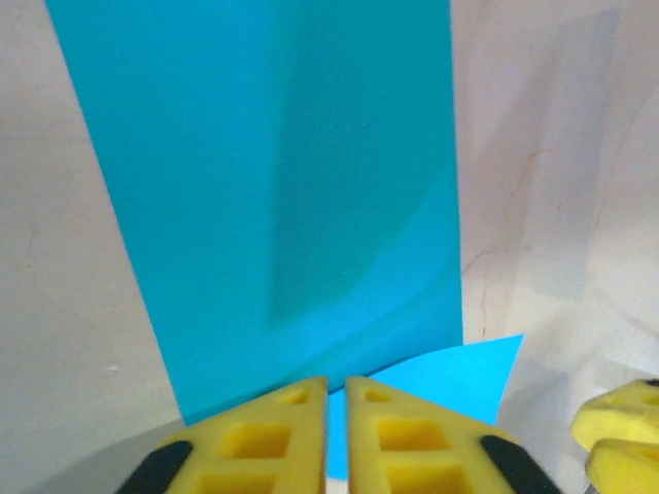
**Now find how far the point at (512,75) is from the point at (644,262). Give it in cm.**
27.7 cm

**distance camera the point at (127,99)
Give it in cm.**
7.0 cm

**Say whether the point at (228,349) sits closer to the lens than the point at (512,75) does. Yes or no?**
yes

